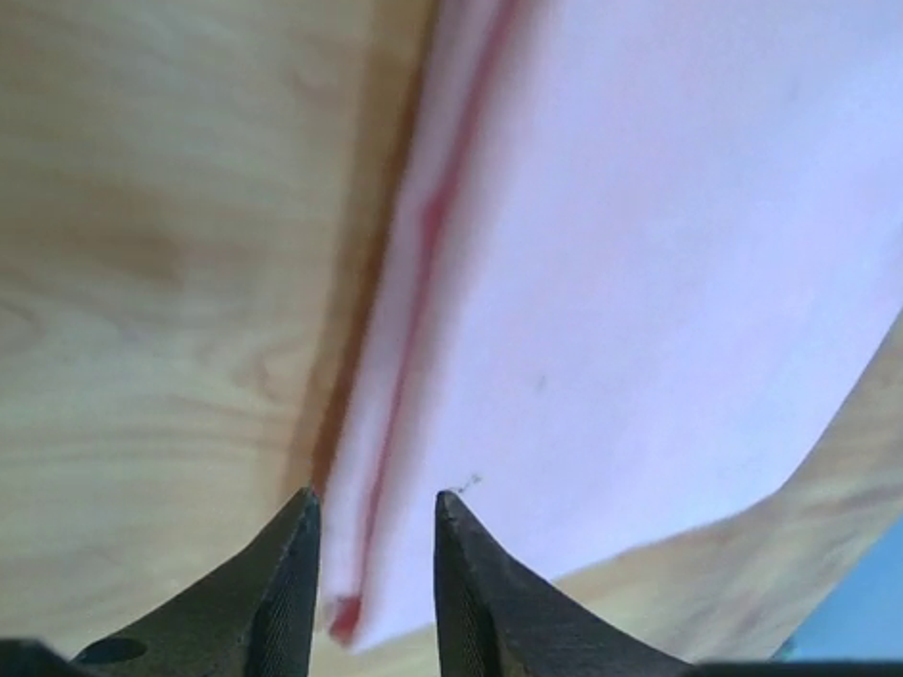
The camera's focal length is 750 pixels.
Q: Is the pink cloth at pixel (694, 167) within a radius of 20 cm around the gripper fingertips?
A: yep
